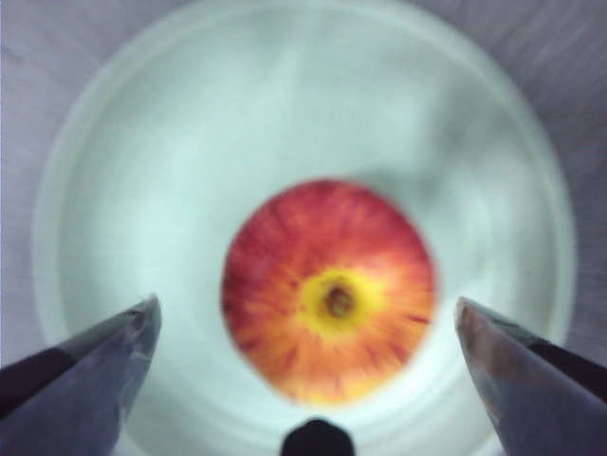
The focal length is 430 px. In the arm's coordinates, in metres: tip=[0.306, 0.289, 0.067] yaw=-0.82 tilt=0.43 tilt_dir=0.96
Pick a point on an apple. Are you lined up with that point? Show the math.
Apple: at (328, 290)
Going straight down, the gripper lands at: (310, 309)
Offset right in the picture ≈ 0.007 m
Offset up in the picture ≈ 0.007 m
Picture right, in the arm's axes = (cos(yaw), sin(yaw)) = (cos(-0.82), sin(-0.82)) = (0.682, -0.731)
Picture up, in the arm's axes = (-sin(yaw), cos(yaw)) = (0.731, 0.682)
Move = offset right * picture right + offset up * picture up = 0.007 * (0.682, -0.731) + 0.007 * (0.731, 0.682) = (0.010, 0.000) m
Goal = tip + move = (0.306, 0.289) + (0.010, 0.000) = (0.316, 0.289) m
Distance to move = sqrt(0.010^2 + 0.000^2) = 0.010 m
Lined up (within 0.02 m)? 0.010 < 0.02, so yes
